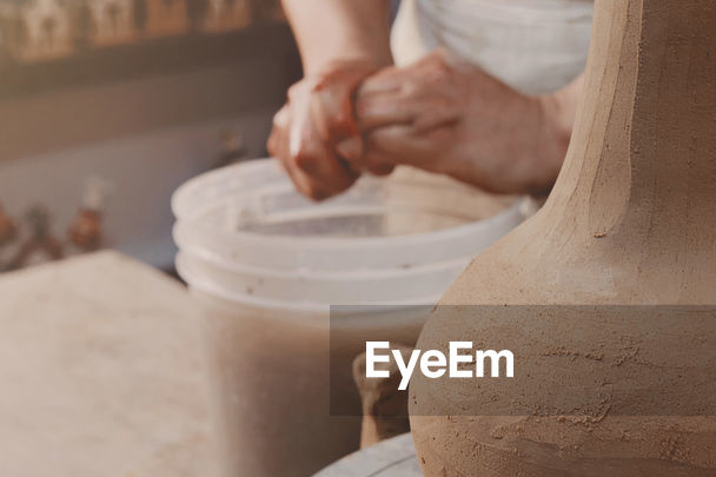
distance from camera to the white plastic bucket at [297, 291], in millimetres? The camera is 1063 mm from the white plastic bucket at [297, 291].
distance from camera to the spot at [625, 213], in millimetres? The camera is 850 mm from the spot at [625, 213].
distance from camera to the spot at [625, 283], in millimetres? The camera is 842 mm from the spot at [625, 283].
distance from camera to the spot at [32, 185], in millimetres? The camera is 2085 mm from the spot at [32, 185].
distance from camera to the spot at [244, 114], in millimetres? The camera is 2292 mm from the spot at [244, 114].
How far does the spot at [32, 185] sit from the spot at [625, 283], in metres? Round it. About 1.42 m.
